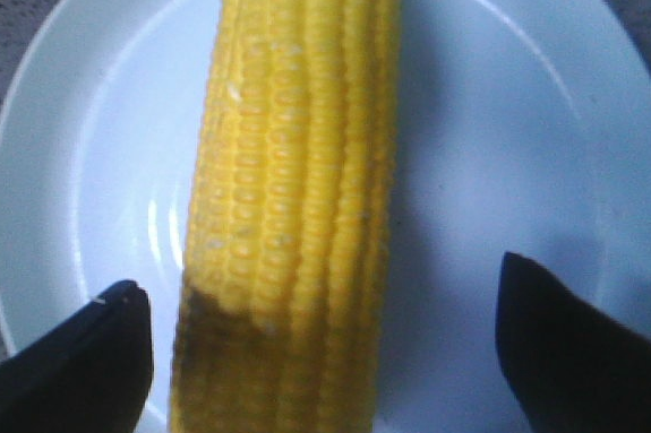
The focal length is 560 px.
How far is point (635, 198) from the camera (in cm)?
13.8
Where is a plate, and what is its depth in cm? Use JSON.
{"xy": [536, 145], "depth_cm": 15.1}
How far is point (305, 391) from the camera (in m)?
0.112
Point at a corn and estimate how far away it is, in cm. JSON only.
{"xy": [273, 364], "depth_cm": 11.2}
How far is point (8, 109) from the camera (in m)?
0.161
